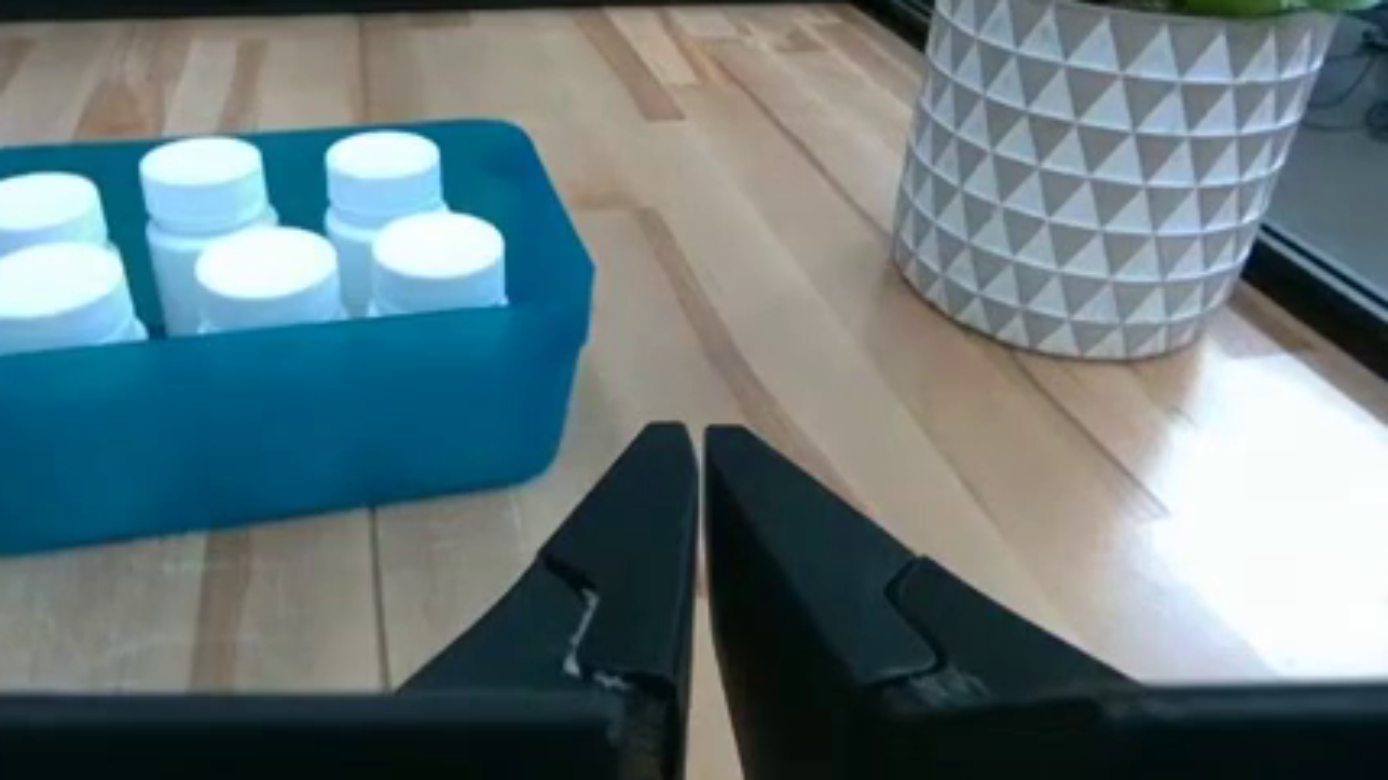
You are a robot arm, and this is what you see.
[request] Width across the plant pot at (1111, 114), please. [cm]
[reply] ~12.1 cm
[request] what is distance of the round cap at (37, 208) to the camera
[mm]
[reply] ~295 mm
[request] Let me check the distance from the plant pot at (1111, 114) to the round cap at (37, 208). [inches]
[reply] ~12.8 in
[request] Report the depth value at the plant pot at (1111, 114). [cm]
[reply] ~33.6 cm
